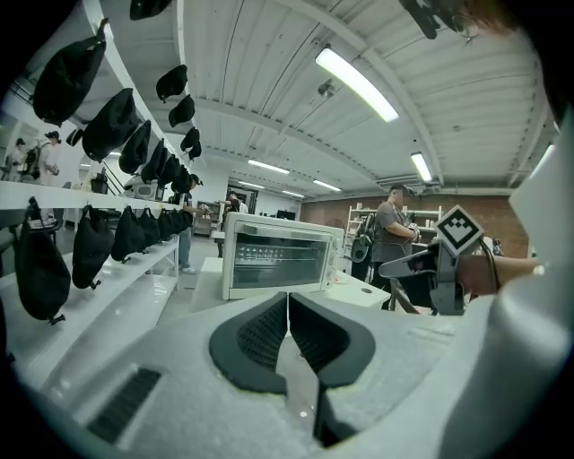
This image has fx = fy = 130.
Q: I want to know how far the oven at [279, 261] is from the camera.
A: Approximately 17.0 in.
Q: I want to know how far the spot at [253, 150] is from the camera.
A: Approximately 136.8 in.
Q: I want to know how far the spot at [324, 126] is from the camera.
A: Approximately 85.8 in.
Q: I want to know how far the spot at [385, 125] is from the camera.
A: Approximately 66.1 in.
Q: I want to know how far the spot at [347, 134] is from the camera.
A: Approximately 89.0 in.
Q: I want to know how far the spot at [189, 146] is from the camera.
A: Approximately 39.7 in.
